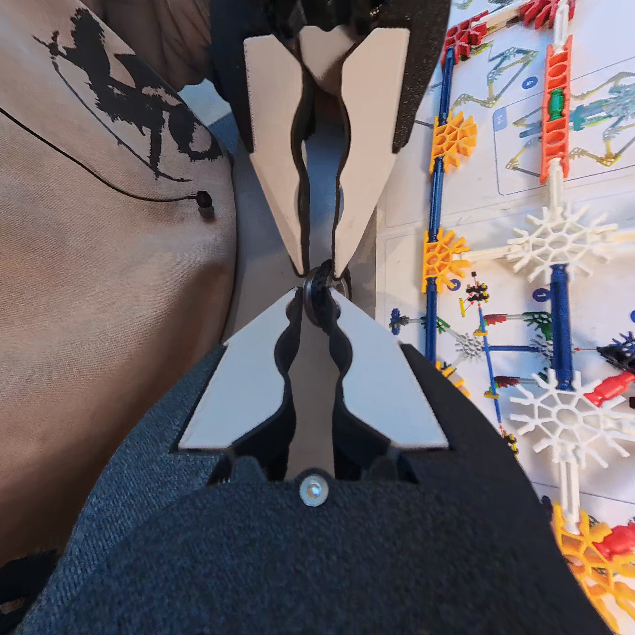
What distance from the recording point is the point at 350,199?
0.415ft

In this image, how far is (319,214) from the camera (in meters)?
0.21

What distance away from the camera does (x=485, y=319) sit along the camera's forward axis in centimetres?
13.8

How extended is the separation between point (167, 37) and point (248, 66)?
229mm

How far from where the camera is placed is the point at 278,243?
0.22 m

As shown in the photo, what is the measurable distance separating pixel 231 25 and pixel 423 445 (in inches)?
6.57

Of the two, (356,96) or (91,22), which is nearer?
(356,96)

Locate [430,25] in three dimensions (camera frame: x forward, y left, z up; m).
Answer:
(0.099, -0.042, 0.108)

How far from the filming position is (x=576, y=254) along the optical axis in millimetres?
116

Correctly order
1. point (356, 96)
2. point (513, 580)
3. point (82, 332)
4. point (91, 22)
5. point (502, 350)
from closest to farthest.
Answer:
point (513, 580) → point (356, 96) → point (502, 350) → point (82, 332) → point (91, 22)

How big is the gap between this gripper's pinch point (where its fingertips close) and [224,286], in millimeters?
109

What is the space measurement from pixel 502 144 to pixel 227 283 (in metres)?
0.21

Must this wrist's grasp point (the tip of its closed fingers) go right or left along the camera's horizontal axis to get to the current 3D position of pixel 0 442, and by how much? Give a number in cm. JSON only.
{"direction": "left", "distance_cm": 17.1}

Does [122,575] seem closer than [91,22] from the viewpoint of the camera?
Yes

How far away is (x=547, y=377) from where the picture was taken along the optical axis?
121 mm

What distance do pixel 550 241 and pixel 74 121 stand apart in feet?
0.96

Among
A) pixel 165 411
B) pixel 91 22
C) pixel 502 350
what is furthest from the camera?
pixel 91 22

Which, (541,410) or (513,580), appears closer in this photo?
(513,580)

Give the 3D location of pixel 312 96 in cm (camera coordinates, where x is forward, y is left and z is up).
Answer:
(12.3, 0.2, 10.2)

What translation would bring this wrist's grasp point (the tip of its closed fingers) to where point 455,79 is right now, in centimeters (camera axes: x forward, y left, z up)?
(1.6, -8.8, 13.6)

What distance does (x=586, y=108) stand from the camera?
13.2cm

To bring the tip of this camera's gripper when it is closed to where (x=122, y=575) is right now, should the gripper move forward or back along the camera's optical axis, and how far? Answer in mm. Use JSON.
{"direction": "back", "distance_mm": 111}

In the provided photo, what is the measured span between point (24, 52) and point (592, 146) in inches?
12.82

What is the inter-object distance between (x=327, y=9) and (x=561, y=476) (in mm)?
208

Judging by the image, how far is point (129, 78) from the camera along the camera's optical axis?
0.21 metres

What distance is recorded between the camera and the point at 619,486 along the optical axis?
0.345 feet

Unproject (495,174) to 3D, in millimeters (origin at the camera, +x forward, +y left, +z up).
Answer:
(147, -99, 79)
